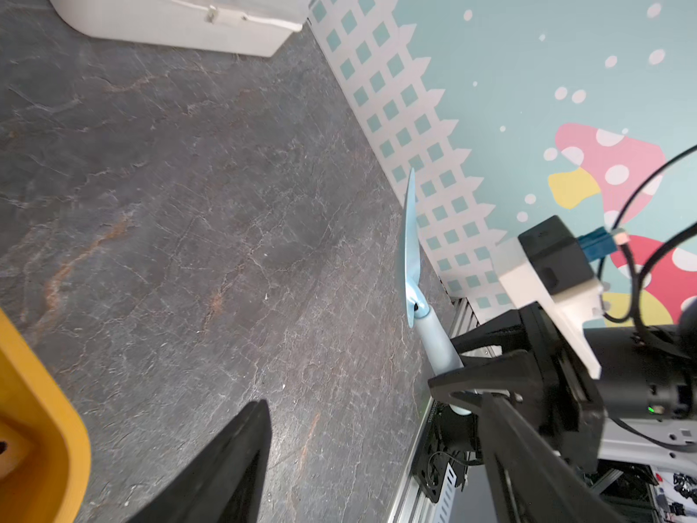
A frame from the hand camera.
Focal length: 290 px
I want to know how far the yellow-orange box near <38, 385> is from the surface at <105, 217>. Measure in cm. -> 14.6 cm.
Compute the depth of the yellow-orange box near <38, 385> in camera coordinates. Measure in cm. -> 16.4 cm.
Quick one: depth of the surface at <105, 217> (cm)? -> 26.4 cm.
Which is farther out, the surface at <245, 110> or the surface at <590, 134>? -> The surface at <590, 134>.
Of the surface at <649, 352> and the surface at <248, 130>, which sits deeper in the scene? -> The surface at <248, 130>.
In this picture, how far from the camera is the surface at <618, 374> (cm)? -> 17.5 cm.
